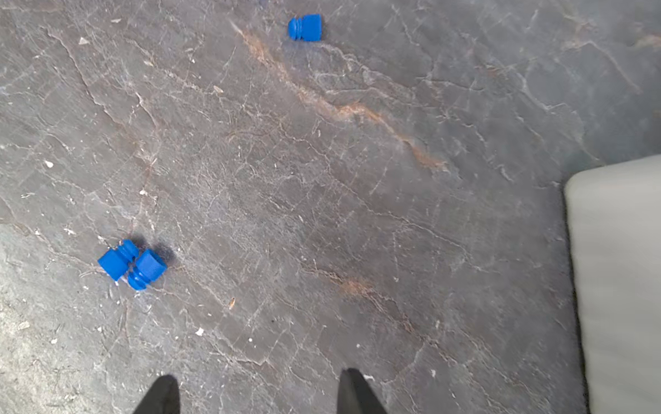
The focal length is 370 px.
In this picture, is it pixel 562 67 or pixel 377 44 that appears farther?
pixel 562 67

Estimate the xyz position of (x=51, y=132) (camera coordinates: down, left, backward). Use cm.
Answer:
(-4.2, 17.0, -19.7)

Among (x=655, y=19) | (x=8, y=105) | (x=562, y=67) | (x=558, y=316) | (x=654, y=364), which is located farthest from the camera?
(x=655, y=19)

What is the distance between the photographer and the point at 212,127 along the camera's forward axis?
234 millimetres

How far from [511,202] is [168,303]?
0.841 feet

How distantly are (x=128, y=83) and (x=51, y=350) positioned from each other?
15.7 centimetres

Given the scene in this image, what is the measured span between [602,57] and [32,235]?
447mm

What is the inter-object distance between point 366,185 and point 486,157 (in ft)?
0.324

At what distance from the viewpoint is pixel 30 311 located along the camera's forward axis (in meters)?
0.187

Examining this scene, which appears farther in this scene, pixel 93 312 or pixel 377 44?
pixel 377 44

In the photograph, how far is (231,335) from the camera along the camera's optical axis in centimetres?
22.9

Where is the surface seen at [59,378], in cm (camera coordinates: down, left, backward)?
(9.3, 15.6, -19.1)

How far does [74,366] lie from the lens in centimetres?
19.4

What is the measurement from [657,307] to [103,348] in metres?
0.328

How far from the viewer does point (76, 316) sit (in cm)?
19.6

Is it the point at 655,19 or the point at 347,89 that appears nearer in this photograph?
the point at 347,89

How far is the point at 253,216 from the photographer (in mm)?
239

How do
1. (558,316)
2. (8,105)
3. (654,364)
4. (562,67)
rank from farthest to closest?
(562,67) > (558,316) > (654,364) > (8,105)

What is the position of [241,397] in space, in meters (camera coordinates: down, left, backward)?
(0.110, 0.057, -0.229)

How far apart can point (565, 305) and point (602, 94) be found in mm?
163

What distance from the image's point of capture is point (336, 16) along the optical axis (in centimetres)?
27.3

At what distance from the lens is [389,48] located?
286mm

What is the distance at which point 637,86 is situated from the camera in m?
0.367
